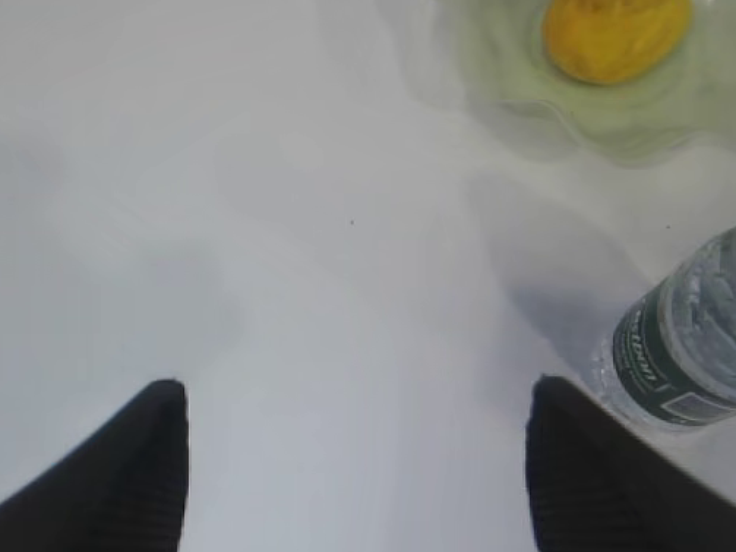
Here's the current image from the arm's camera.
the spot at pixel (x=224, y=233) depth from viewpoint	384 mm
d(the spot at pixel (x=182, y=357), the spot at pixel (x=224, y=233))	70 mm
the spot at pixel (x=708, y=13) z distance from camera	426 mm
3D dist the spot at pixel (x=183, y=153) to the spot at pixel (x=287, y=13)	112 mm
